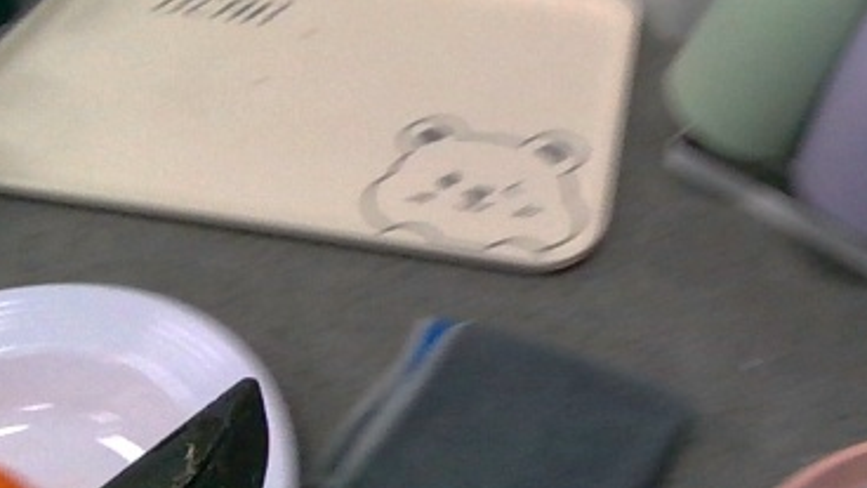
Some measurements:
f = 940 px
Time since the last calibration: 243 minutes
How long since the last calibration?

243 minutes

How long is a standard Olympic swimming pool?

50 metres

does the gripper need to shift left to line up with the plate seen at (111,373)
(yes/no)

Yes.

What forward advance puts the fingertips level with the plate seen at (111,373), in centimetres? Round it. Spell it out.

Twenty-two centimetres.

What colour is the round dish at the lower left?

The round dish is white.

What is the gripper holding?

The gripper doesn't appear to be holding anything.

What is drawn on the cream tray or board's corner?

A cartoon bear face

